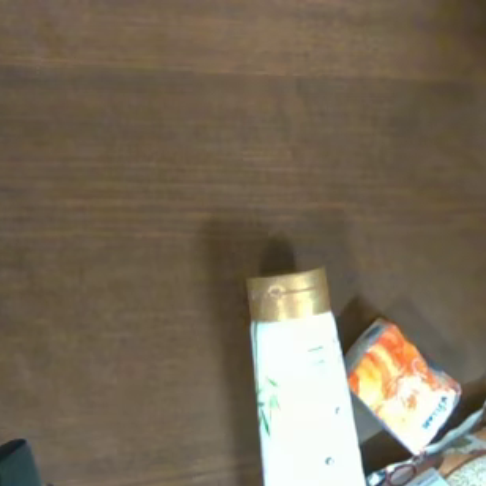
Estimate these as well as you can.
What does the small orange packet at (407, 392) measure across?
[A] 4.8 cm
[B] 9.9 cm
A
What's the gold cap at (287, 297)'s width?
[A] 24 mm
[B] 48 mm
A
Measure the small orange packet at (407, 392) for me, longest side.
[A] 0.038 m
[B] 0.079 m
B
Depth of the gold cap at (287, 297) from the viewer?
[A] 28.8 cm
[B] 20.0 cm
A
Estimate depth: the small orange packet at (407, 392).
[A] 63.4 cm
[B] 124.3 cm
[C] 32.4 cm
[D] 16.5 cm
C
